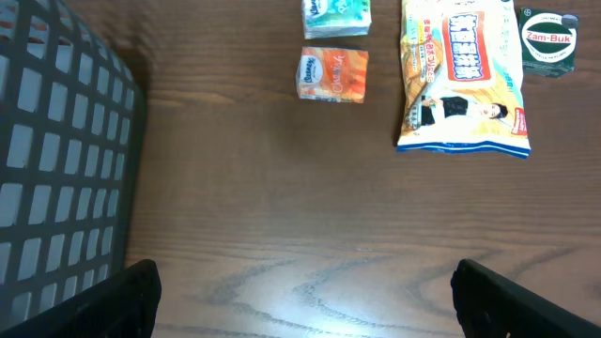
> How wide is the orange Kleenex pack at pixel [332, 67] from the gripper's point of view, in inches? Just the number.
2.9
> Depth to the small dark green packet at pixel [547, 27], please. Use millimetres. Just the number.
322
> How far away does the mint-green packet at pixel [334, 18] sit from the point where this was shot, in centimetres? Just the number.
32.9
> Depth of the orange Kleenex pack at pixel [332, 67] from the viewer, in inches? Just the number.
12.8
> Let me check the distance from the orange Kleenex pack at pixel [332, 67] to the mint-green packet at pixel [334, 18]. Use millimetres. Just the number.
55
